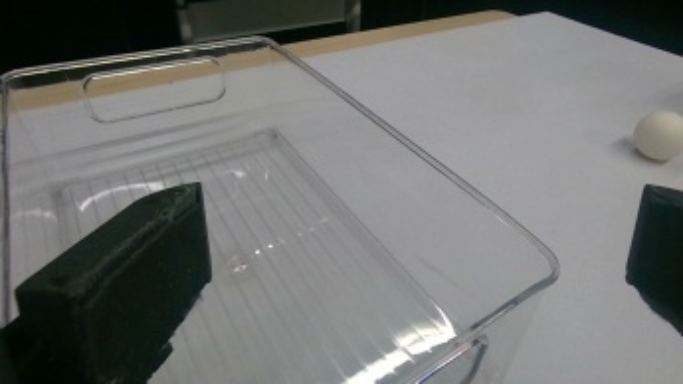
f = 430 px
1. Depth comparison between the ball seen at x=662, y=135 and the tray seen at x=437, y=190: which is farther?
The ball, by depth.
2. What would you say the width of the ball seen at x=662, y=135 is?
43 mm wide.
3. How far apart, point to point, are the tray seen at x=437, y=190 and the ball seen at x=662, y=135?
roughly 246 mm
